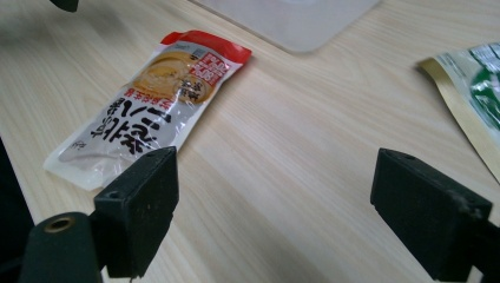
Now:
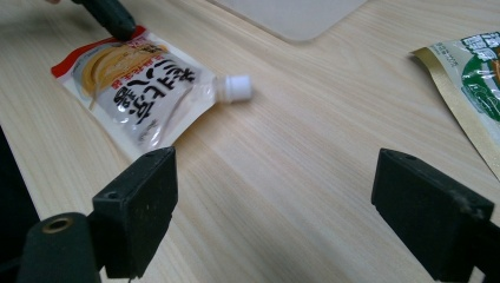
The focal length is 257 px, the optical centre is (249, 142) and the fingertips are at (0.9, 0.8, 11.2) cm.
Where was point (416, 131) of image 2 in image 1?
[423, 146]
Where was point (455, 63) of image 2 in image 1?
[463, 74]
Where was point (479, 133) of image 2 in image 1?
[489, 149]
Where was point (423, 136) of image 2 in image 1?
[430, 151]
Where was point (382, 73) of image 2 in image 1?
[387, 85]
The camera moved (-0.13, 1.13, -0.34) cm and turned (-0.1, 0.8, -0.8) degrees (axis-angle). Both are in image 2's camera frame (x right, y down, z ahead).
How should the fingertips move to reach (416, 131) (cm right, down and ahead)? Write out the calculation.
Same point in image 1: (423, 146)
Lens distortion: small
Corrected for the turn = (423, 146) rotated by (0.1, -0.8, 0.8) degrees = (418, 148)
Disparity in y = 148 - 131 = 17 px
Pixels from centre = 148 - 142 = 6 px
Depth = (focal length * move down - pixels from centre * move ahead) / disparity = (257 * 1.13 - 6 * (-0.34)) / 17 = (290.41 - (-2.04)) / 17 = 292.45 / 17 = 17.2 cm
Right of the camera = (x - centre x) * depth / focal length = (416 - 249) * 17.2 / 257 = 11.2 cm
Down from the camera = (y - centre y) * depth / focal length = (131 - 142) * 17.2 / 257 = -0.7 cm
From the fingertips = (right, down, depth) - fingertips = (11.2, -0.7, 17.2) - (0.9, 0.8, 11.2) = (10.3, -1.5, 6.0) cm
Between the fingers? no
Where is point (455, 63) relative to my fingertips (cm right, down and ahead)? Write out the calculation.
Same point in image 1: (463, 74)
Lens distortion: small, but the shift is too small to rely on once the turn is undone
Estimated depth ≈ 17.6 cm
Right of the camera ≈ 14.3 cm
Down from the camera ≈ -5.5 cm
From the fingertips = (right, down, depth) - fingertips = (14.3, -5.5, 17.6) - (0.9, 0.8, 11.2) = (13.4, -6.3, 6.4) cm
Between the fingers? no
